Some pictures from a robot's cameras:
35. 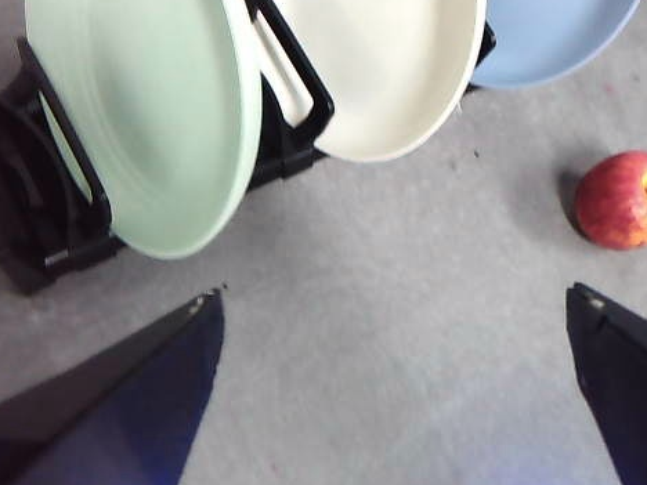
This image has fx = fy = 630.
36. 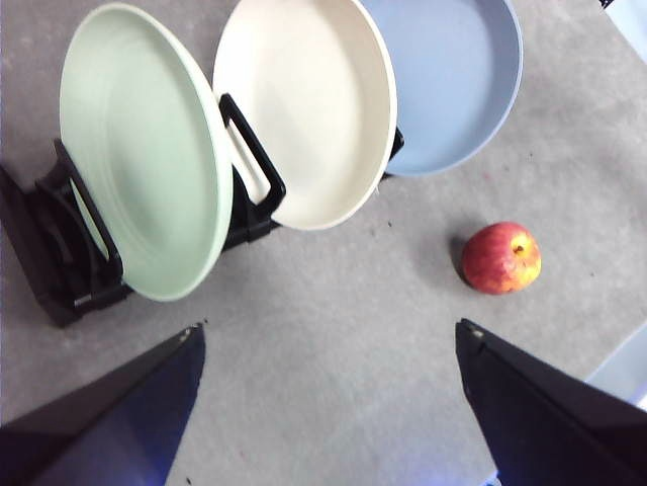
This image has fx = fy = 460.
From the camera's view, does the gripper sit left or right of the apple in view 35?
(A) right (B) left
B
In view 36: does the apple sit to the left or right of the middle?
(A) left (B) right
B
